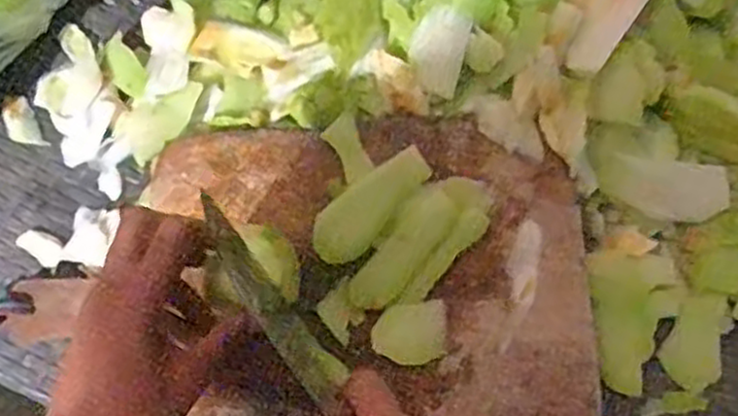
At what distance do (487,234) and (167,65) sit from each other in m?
0.262

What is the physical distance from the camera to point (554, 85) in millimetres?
505

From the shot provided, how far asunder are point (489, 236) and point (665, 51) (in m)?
0.165

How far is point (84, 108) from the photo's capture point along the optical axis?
561mm

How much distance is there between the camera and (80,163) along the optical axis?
1.842ft

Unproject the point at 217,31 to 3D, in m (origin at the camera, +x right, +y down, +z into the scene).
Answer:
(-0.111, -0.129, 0.561)

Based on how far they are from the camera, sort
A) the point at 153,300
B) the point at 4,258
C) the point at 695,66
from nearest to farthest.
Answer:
the point at 153,300
the point at 695,66
the point at 4,258

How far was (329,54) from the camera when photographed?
542 millimetres

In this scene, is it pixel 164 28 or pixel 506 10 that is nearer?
pixel 506 10

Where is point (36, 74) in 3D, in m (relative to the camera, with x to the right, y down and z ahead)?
(-0.248, -0.099, 0.571)

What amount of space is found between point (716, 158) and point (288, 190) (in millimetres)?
287

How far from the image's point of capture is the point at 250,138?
541 mm

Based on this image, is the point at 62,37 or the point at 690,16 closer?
the point at 690,16

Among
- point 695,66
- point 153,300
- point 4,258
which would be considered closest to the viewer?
point 153,300

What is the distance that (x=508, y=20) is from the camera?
1.691 ft

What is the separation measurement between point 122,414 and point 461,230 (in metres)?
0.245

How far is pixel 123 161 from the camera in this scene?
22.00 inches

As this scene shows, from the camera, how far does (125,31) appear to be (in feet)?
1.896

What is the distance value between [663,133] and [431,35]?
0.558ft

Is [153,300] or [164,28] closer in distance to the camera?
[153,300]

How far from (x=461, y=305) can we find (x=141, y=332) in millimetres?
219

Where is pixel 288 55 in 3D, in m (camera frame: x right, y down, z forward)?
(-0.057, -0.107, 0.542)

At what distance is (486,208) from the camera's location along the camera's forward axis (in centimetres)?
51.6
